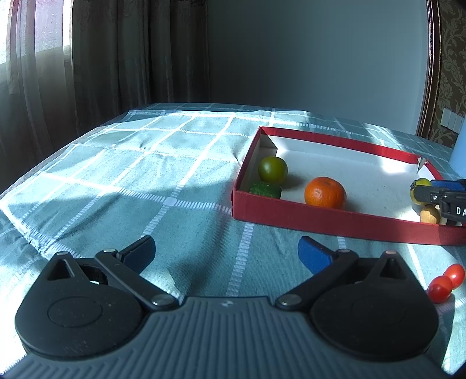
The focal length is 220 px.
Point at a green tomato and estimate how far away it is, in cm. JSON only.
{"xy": [272, 167], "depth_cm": 23.8}
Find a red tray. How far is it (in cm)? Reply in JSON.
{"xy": [374, 165], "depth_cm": 30.2}
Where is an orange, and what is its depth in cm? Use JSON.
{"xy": [322, 191], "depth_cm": 19.3}
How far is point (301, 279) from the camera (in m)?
0.15
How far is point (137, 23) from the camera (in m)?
0.63
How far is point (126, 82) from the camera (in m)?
0.73
